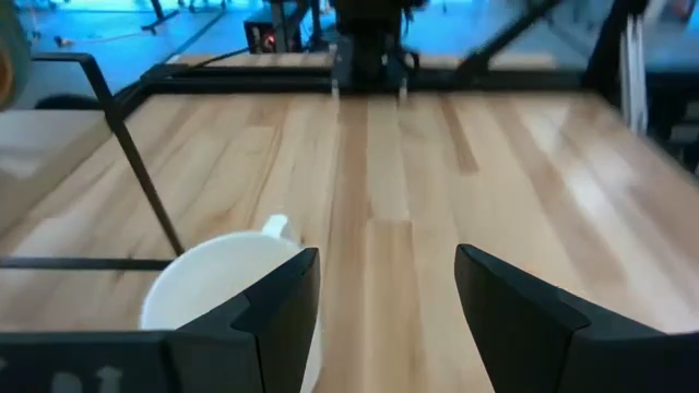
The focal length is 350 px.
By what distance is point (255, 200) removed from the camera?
15.33 inches

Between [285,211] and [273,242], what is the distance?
0.545ft

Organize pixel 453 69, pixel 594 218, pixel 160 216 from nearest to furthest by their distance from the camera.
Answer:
pixel 160 216 → pixel 594 218 → pixel 453 69

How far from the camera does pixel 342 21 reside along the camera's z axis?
1.717ft

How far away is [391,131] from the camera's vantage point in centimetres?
49.6

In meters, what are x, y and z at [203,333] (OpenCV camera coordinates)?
(-0.024, 0.022, 0.058)

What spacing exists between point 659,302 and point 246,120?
52.2 centimetres

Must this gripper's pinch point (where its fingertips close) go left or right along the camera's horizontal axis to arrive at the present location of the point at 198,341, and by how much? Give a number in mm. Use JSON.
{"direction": "left", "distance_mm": 28}

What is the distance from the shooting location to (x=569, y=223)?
0.342 meters

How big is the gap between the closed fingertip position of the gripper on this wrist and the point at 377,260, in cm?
21.1

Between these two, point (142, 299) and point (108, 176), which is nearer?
point (142, 299)

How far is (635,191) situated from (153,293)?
17.77 inches

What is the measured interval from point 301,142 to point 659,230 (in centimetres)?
40.4

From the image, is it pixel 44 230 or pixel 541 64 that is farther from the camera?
pixel 541 64

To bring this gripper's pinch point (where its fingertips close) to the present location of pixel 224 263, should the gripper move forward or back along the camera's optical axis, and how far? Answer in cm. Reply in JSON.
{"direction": "forward", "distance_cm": 10.3}

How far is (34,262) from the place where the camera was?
331 mm

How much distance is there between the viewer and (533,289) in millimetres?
74

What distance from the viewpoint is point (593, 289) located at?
28.4cm

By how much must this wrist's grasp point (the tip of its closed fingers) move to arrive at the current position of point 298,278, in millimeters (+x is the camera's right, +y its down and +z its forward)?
(-23, -1, -28)

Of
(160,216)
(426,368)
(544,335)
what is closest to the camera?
(544,335)

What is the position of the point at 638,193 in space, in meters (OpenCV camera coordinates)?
(0.303, -0.007, 0.371)

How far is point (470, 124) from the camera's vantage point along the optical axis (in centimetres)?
49.9

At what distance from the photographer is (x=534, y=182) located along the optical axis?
39.2 centimetres

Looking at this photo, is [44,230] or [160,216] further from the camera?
[44,230]

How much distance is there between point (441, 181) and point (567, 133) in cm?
20.9

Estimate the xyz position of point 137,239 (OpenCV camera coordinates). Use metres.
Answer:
(-0.215, 0.039, 0.349)

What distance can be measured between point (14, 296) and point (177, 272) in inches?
8.84
